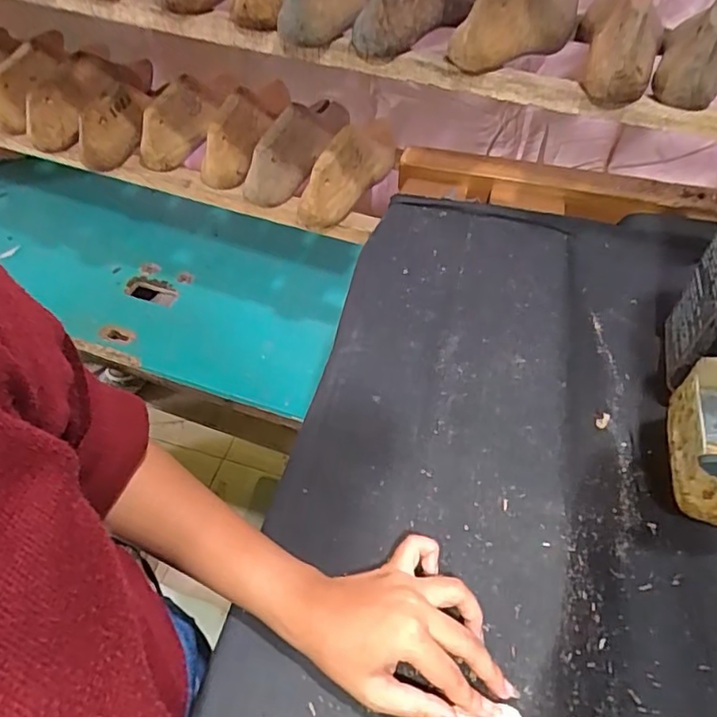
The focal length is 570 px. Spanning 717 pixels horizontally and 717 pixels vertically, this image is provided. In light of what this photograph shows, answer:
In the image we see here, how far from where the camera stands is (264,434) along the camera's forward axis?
1.224 metres

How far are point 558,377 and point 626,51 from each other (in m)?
0.277

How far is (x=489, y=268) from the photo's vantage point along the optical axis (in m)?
0.612

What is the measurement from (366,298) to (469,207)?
0.191 m

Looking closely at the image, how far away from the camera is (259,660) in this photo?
376 mm

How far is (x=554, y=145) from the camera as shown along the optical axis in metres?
1.053

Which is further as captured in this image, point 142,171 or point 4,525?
point 142,171

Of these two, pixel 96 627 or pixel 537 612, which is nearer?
pixel 96 627

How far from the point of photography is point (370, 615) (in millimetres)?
348

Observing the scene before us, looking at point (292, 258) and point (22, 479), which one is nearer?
point (22, 479)

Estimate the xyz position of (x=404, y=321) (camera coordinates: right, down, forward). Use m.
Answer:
(0.045, -0.037, 0.571)

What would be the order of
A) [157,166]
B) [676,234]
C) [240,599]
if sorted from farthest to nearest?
1. [157,166]
2. [676,234]
3. [240,599]

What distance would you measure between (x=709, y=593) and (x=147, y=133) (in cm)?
75.2

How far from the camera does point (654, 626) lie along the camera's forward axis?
432mm

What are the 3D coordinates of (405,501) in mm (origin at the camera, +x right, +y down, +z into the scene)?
(37, 113, 453)

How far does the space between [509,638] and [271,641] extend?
160mm

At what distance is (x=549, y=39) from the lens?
0.570 meters

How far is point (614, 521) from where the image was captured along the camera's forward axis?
18.96 inches

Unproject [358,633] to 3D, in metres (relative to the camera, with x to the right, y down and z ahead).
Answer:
(0.000, 0.164, 0.344)

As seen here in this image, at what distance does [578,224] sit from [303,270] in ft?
1.661

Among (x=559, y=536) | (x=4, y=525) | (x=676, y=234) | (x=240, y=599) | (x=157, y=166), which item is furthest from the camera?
(x=157, y=166)

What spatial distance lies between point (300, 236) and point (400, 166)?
1.121 feet

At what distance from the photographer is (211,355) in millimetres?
884
